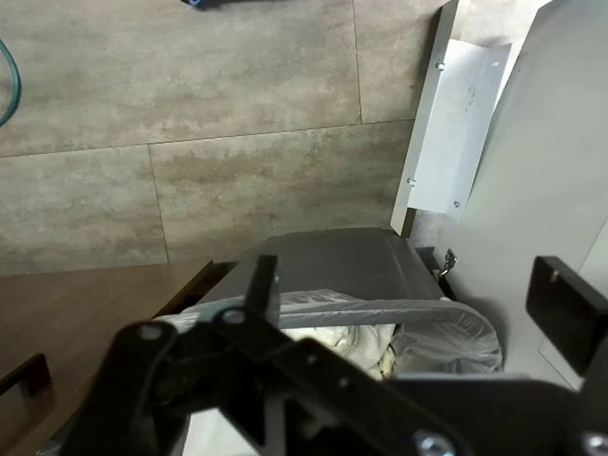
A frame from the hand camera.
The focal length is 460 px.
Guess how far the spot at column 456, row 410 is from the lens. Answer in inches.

That's 3.4 in.

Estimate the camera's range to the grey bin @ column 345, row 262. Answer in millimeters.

The camera is 720 mm from the grey bin @ column 345, row 262.

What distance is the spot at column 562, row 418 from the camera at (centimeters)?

Its depth is about 7.6 cm.

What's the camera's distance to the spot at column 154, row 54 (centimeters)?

The depth is 94.9 cm.

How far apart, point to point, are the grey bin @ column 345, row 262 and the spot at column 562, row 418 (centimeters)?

I get 64.5 cm.

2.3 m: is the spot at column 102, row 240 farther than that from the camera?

No.

